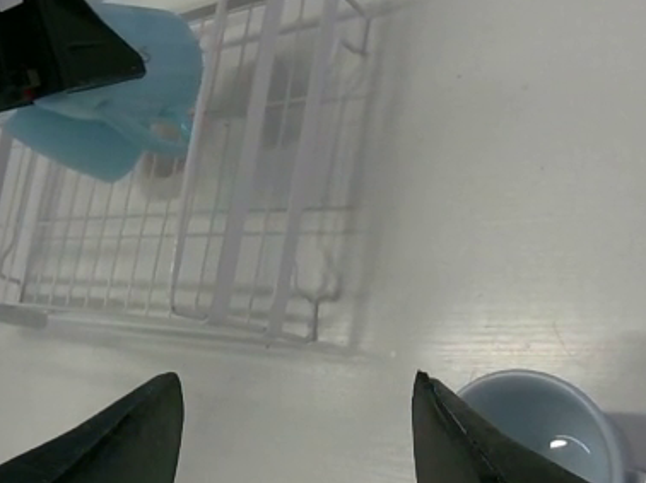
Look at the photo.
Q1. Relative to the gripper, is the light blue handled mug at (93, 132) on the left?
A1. yes

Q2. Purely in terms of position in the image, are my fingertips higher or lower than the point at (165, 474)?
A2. Higher.

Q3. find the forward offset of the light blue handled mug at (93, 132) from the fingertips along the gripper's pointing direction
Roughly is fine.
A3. About 36 cm.

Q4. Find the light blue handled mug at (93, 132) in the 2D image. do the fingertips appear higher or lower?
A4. Lower.

